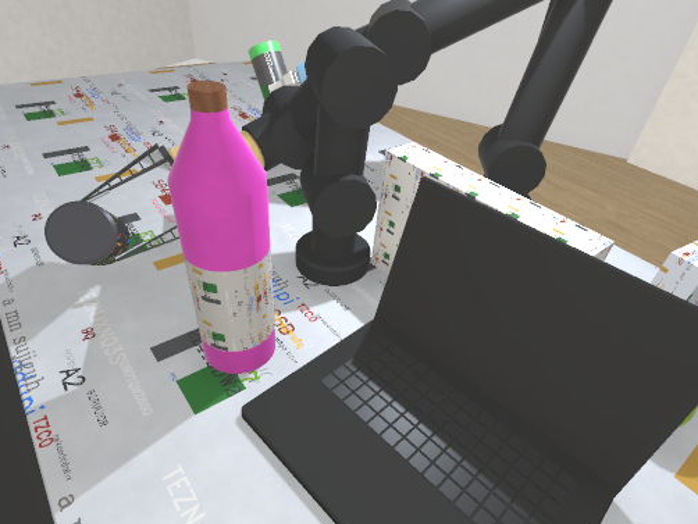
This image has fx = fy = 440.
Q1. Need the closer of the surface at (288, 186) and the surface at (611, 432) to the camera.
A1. The surface at (611, 432) is nearer the lens.

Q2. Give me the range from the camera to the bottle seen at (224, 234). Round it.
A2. I'd estimate 40 cm.

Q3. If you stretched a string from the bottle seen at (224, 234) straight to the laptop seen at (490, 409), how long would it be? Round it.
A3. Roughly 34 cm.

